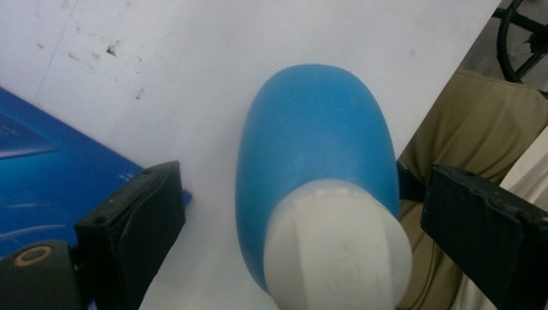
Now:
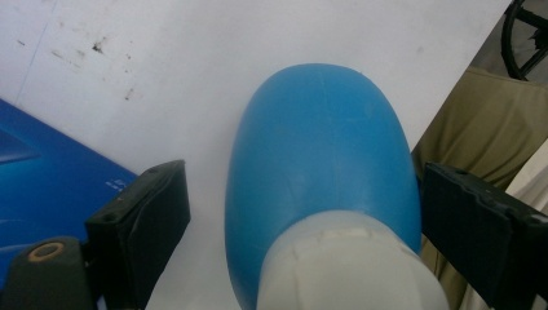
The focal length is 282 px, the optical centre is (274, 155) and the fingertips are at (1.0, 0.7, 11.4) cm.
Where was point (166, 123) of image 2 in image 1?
[173, 121]
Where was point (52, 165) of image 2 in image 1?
[69, 159]
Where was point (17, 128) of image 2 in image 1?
[36, 125]
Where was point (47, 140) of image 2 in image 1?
[63, 136]
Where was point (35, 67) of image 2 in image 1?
[53, 69]
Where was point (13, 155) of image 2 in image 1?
[34, 149]
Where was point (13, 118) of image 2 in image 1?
[31, 115]
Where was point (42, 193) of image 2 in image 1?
[62, 182]
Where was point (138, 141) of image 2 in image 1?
[147, 138]
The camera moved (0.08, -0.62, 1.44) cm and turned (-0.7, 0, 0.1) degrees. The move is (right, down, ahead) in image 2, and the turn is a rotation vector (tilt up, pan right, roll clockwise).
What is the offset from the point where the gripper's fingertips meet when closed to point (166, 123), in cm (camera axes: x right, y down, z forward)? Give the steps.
In image 1: (173, 121)
Lens distortion: small
Without the rotation = (173, 121) rotated by (0.7, 0, -0.1) degrees = (173, 118)
Parallax in x = 173 - 166 = 7 px, too small to triangulate
Depth ≈ 22.5 cm
Right of the camera = (x - centre x) * depth / focal length = (166 - 274) * 22.5 / 282 = -8.6 cm
Down from the camera = (y - centre y) * depth / focal length = (123 - 155) * 22.5 / 282 = -2.6 cm
From the fingertips = (right, down, depth) - fingertips = (-8.6, -2.6, 22.5) - (1.0, 0.7, 11.4) = (-9.6, -3.3, 11.1) cm
Between the fingers? no
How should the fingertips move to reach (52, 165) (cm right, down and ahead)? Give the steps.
In image 1: (69, 159)
Lens distortion: small
Without the rotation = (69, 159) rotated by (0.7, 0, -0.1) degrees = (69, 156)
Parallax in x = 69 - 52 = 17 px
Pixels from centre = 69 - 274 = -205 px
Depth = (focal length * move right - pixels from centre * move ahead) / parallax = (282 * 0.08 - (-205) * 1.44) / 17 = (22.56 - (-295.2)) / 17 = 317.76 / 17 = 18.7 cm
Right of the camera ≈ -14.9 cm
Down from the camera ≈ 0.7 cm
From the fingertips = (right, down, depth) - fingertips = (-14.9, 0.7, 18.7) - (1.0, 0.7, 11.4) = (-15.9, 0.0, 7.3) cm
Between the fingers? no
